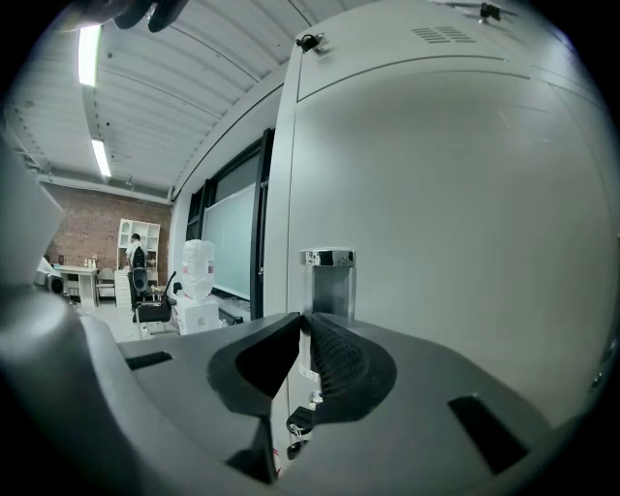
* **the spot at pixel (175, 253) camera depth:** 252.8cm
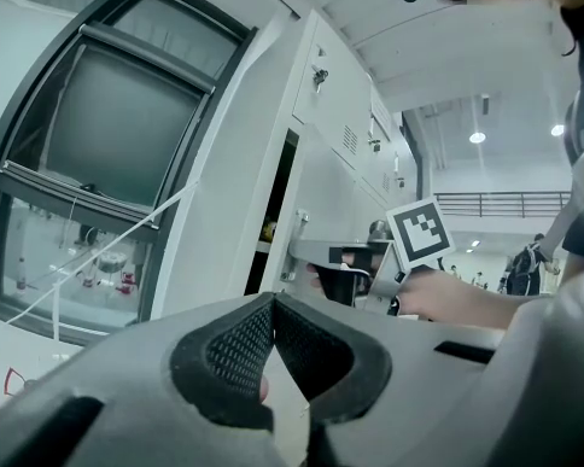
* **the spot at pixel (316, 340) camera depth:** 8.1cm
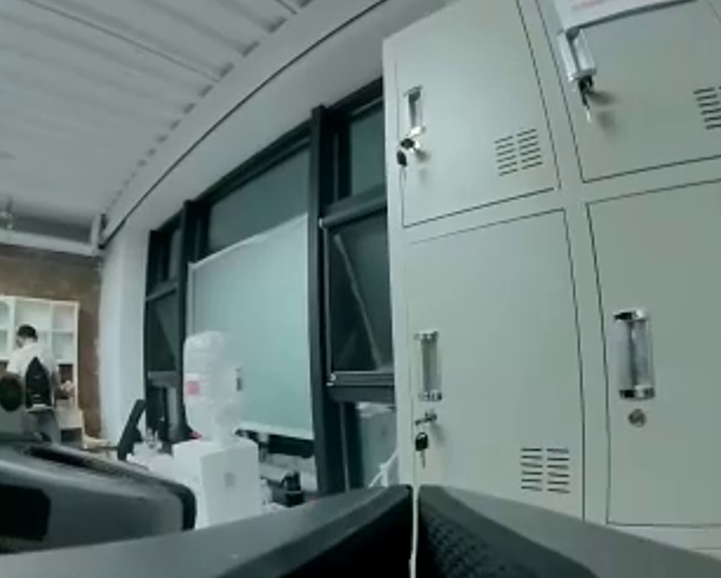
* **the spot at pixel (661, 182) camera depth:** 33.6cm
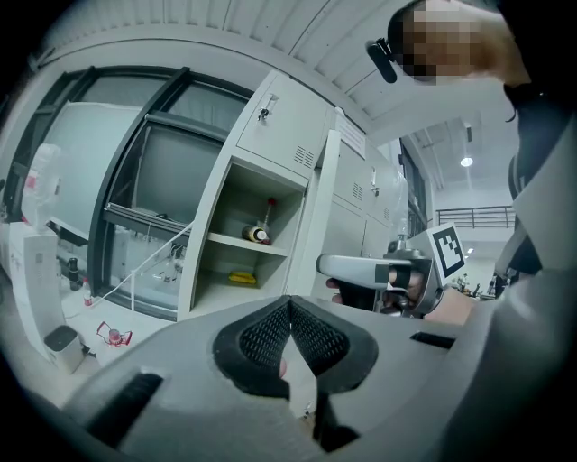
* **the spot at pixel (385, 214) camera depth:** 66.9cm
